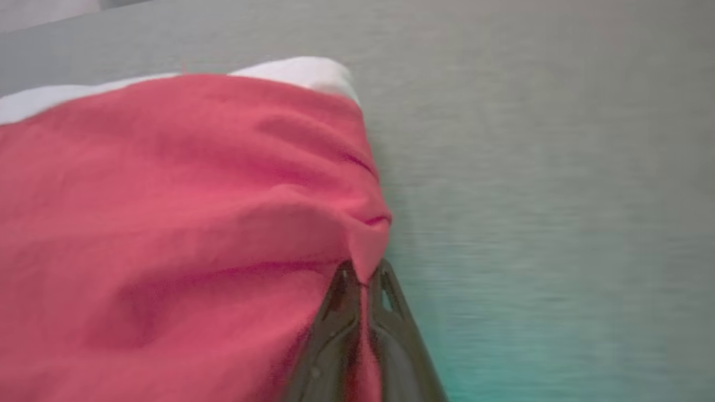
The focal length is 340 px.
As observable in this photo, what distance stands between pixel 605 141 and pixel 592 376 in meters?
0.099

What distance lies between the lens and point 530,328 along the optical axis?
0.109 m

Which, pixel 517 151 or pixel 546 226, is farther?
pixel 517 151

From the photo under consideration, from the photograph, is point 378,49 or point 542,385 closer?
point 542,385

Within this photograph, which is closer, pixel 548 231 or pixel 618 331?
pixel 618 331

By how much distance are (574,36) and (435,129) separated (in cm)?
10.3

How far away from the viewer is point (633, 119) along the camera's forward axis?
0.153 m

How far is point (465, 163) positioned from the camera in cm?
14.7

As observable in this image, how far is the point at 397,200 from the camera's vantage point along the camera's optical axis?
14.0 cm

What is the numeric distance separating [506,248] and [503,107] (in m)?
0.073

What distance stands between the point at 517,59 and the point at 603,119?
5.3 cm

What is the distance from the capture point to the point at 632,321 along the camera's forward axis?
0.350 ft

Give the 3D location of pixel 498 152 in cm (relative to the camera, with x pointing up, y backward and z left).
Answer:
(2.1, -14.9, -6.1)

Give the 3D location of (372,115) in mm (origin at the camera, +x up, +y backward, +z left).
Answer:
(40, -168, -7)

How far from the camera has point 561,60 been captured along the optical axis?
178 millimetres

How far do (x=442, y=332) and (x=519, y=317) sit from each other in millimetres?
27

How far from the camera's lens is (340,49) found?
204 millimetres

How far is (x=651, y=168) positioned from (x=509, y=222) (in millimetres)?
67

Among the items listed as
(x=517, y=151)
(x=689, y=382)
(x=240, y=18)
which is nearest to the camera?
(x=689, y=382)

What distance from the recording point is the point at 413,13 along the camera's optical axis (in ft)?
0.720

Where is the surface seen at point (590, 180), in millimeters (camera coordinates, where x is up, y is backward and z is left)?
(8, -137, -95)

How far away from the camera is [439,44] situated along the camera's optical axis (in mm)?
196

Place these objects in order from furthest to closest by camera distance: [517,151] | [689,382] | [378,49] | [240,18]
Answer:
[240,18]
[378,49]
[517,151]
[689,382]
